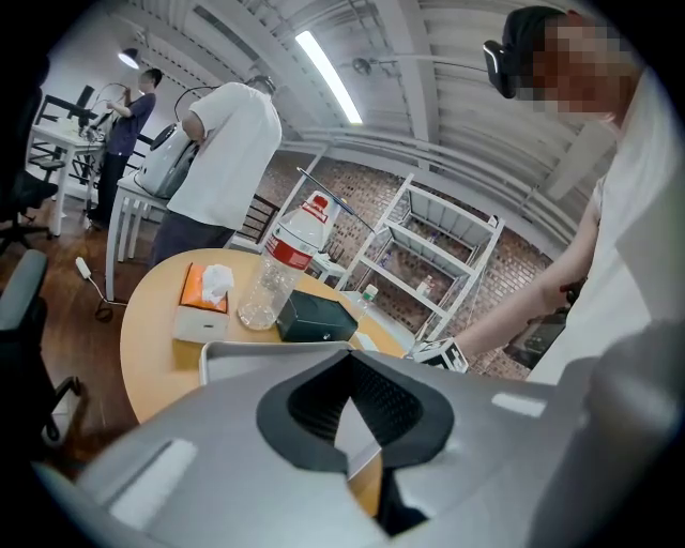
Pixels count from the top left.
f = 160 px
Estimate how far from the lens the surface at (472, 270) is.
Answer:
about 1.157 m
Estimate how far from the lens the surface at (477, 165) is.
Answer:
about 1.317 m
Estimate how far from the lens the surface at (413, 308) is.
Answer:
about 1.891 m
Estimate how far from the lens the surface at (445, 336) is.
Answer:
about 1.612 m
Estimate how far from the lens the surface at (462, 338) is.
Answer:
about 0.305 m
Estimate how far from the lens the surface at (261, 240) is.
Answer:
about 3.095 m
